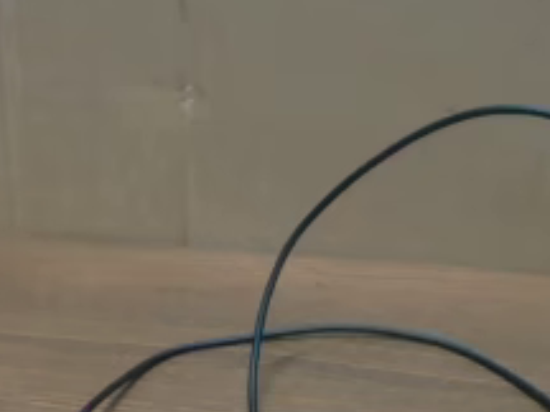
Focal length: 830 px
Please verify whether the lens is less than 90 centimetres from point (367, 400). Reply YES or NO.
YES
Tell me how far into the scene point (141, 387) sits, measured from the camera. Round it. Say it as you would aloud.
forty-seven centimetres
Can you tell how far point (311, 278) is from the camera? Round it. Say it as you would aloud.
sixty centimetres
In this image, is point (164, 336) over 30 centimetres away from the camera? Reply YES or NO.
YES
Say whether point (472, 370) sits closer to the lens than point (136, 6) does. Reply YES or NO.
YES
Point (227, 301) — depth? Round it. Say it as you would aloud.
fifty-seven centimetres
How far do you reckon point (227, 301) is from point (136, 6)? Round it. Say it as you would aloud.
twenty-two centimetres
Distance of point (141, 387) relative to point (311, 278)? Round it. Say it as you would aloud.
eighteen centimetres
